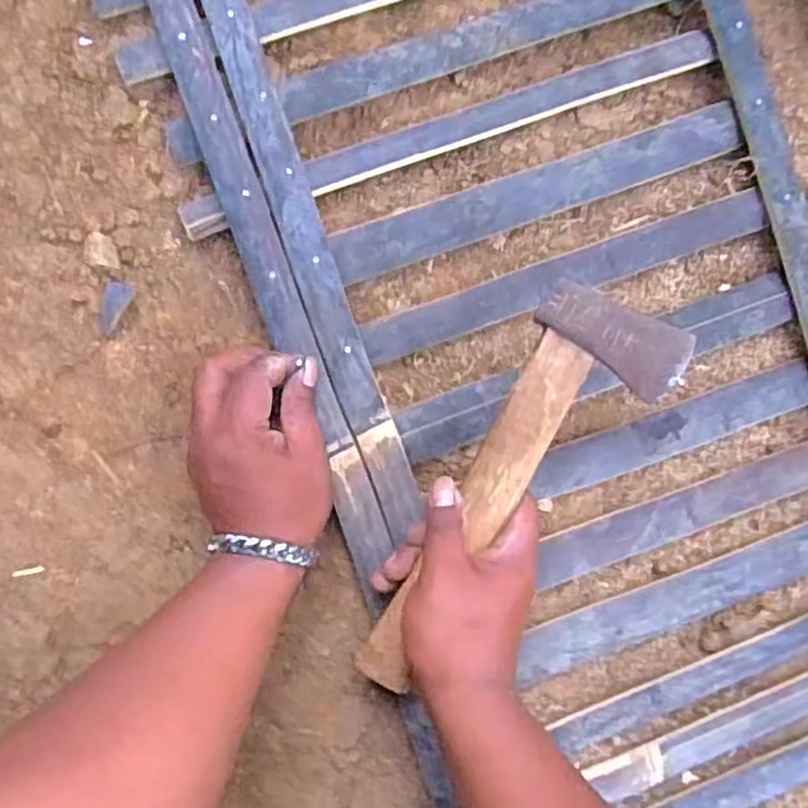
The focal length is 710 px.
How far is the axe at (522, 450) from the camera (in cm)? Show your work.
Opposite edges: (663, 322), (358, 670)
Physical span: about 27.9 cm
Span in pixels = sqrt((663 - 358)^2 + (670 - 322)^2) = 463 px
Depth = focal length * physical span / span in pixels = 710 * 27.9 / 463 = 42.8 cm
